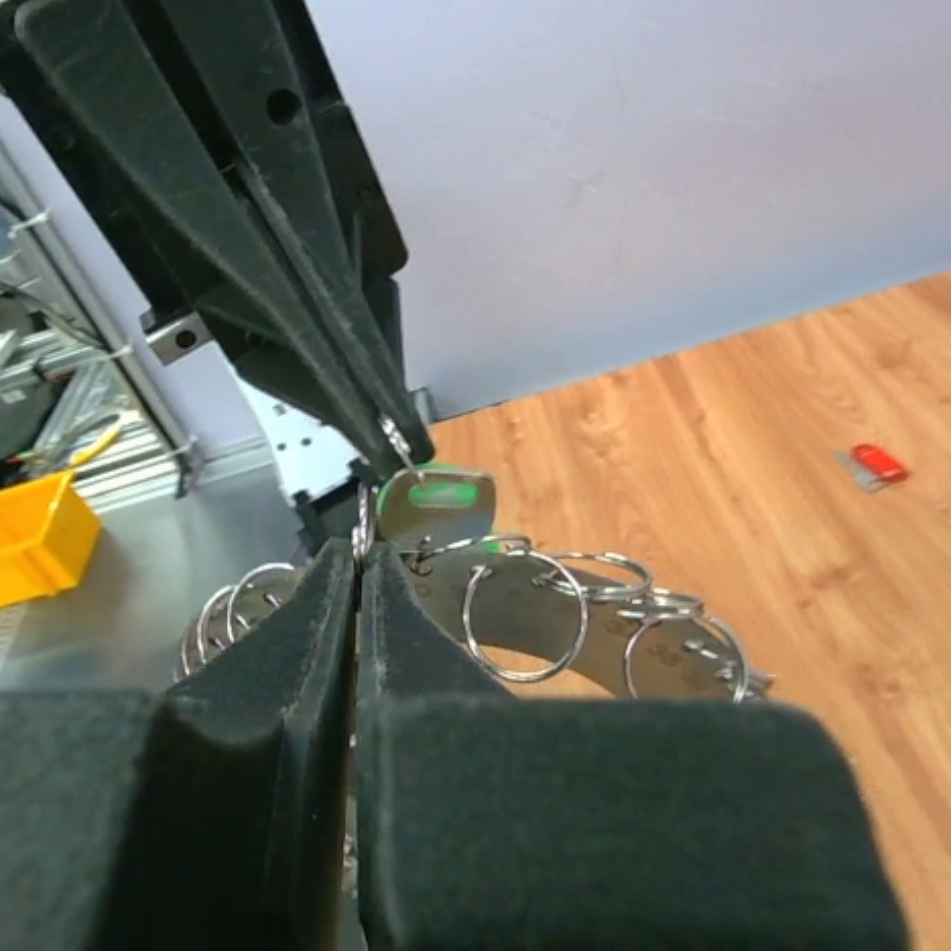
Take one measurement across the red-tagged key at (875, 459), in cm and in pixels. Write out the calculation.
Actual span ≈ 4.4 cm
Edges: (857, 445), (902, 480)
Span in the image = √((902 - 857)² + (480 - 445)²) = 57 px
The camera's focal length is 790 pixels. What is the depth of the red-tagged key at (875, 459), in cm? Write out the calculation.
Distance = focal length × actual span / span in the image = 790 × 4.4 / 57 = 61.0 cm
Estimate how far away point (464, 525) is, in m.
0.169
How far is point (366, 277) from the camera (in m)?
0.219
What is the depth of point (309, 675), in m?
0.085
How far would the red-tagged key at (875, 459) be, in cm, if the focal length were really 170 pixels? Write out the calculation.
Distance = focal length × actual span / span in the image = 170 × 4.4 / 57 = 13.1 cm
